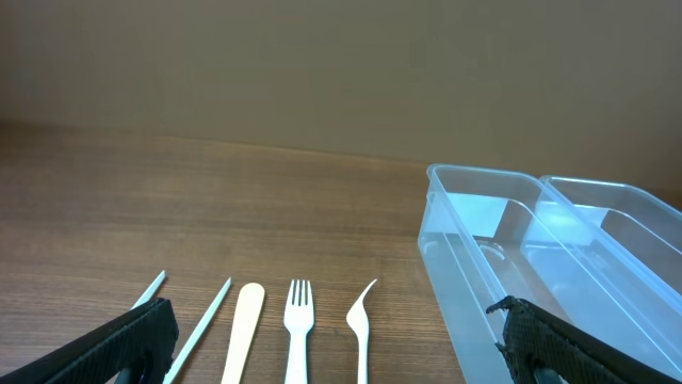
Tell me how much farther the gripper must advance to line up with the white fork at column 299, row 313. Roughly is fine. The remaining forward travel before the fingers are even with the white fork at column 299, row 313 is 16 cm.
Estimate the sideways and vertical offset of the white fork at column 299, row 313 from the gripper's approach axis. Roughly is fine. The in-plane displacement from the gripper axis to the white fork at column 299, row 313 amounts to 4 cm to the left and 16 cm down.
